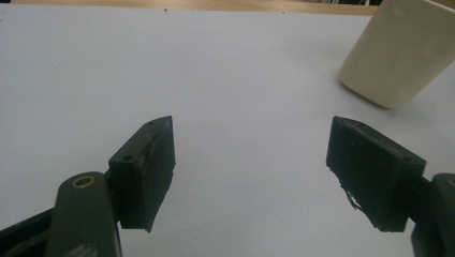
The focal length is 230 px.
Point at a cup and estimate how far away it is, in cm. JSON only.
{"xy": [400, 50], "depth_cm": 22.3}
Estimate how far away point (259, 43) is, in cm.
31.9
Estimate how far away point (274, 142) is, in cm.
20.8
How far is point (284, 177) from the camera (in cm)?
18.6
